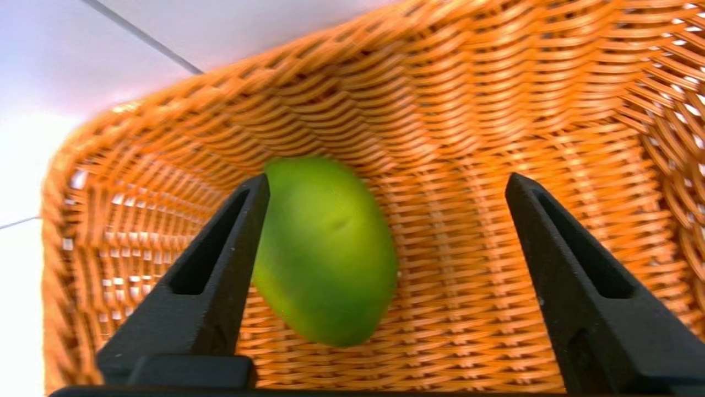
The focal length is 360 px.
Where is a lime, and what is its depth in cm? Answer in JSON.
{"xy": [324, 247], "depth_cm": 14.7}
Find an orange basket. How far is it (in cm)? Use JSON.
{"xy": [495, 138], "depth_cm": 17.5}
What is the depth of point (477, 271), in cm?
17.9
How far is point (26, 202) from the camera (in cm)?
24.2
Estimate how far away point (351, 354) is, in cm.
19.0
